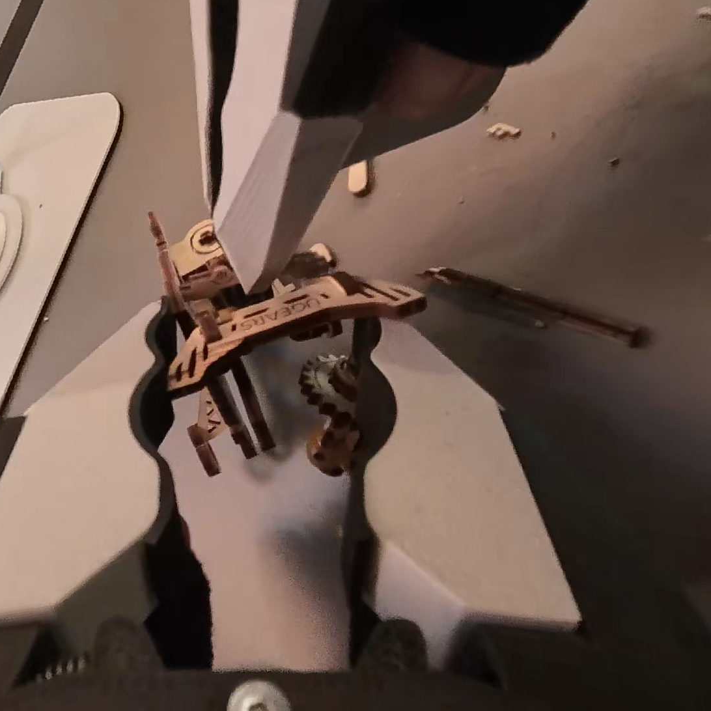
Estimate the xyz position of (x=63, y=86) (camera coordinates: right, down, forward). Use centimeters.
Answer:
(-19.3, -17.7, 31.4)

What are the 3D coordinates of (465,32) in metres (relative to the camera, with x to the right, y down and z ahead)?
(0.015, -0.048, 0.081)

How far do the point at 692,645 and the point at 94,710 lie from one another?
0.064 meters

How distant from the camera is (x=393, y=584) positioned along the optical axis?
7.0 centimetres

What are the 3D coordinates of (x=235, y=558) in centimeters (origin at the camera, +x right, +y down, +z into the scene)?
(-4.0, 6.5, 16.5)

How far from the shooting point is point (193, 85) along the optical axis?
0.817 feet

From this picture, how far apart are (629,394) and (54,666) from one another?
0.420 ft

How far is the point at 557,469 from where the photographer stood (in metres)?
0.088

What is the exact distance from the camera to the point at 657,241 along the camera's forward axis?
0.143 meters

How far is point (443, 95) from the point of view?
0.091 meters

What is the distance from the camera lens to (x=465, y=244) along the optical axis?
0.536ft

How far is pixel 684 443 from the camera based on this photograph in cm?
12.9

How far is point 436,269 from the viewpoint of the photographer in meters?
0.161

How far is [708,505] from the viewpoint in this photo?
0.406 feet
